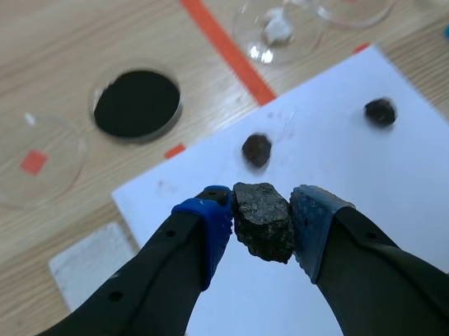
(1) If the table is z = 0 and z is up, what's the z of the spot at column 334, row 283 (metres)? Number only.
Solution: 0.148
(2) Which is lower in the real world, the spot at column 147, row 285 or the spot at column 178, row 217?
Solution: spot at column 178, row 217
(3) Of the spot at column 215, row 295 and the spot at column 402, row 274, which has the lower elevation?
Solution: spot at column 215, row 295
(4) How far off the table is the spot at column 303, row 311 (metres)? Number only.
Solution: 0.000
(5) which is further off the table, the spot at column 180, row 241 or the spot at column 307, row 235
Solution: spot at column 180, row 241
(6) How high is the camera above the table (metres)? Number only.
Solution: 0.263
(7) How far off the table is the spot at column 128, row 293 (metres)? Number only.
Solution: 0.184
